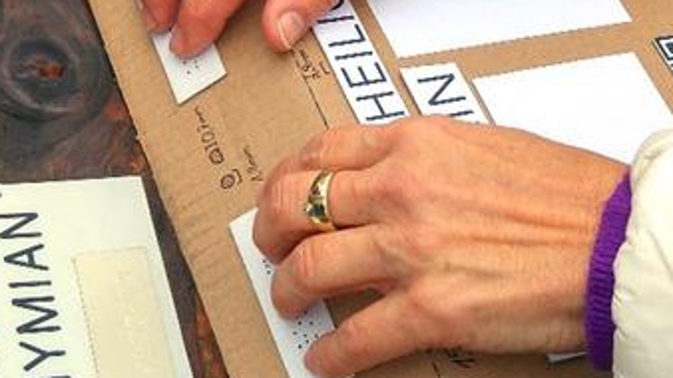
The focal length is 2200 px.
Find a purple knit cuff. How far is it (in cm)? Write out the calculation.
Pixel: (604, 275)
Opposite edges: (594, 365), (624, 172)
Apparent size = sqrt((624 - 594)**2 + (365 - 172)**2) = 195 px
Real size ~ 8.8 cm
Distance from the camera = focal length * real size / apparent size = 2200 * 8.8 / 195 = 99.3 cm
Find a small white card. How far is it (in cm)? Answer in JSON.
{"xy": [84, 337], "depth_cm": 101.1}
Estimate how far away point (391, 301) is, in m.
0.98
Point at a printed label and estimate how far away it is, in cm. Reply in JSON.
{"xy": [351, 50], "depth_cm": 108.6}
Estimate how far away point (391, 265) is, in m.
0.99
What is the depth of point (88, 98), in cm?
110.7
